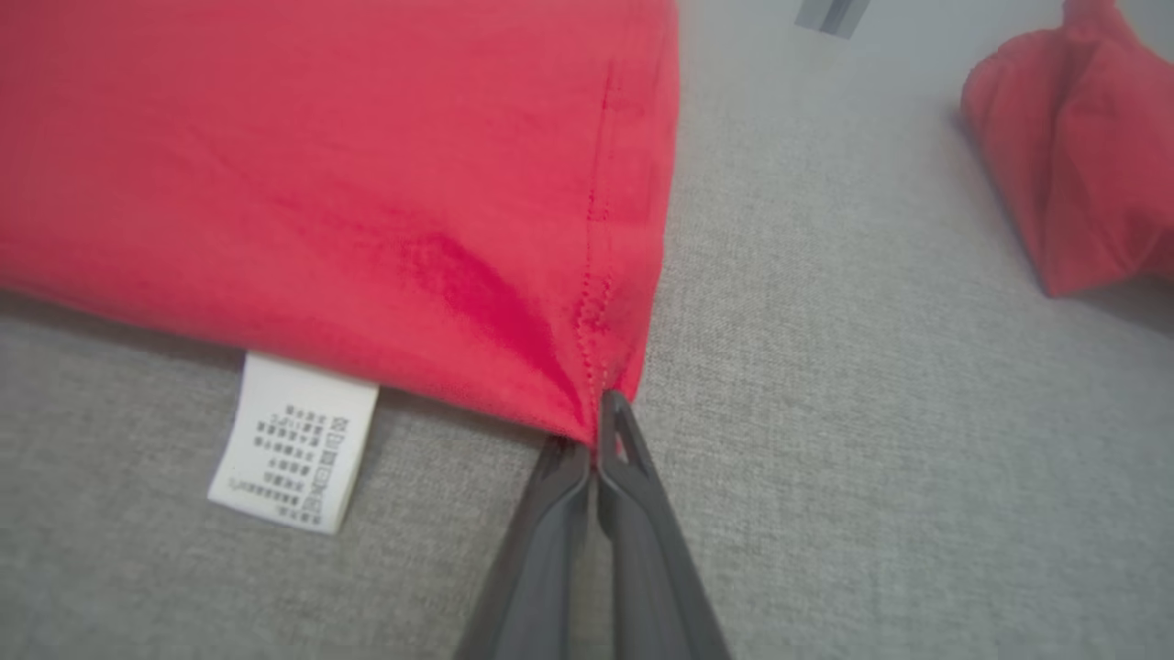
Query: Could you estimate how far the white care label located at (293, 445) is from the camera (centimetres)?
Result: It's roughly 8.6 centimetres from the lens.
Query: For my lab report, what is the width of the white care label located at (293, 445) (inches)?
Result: Around 1.0 inches, I'd say.
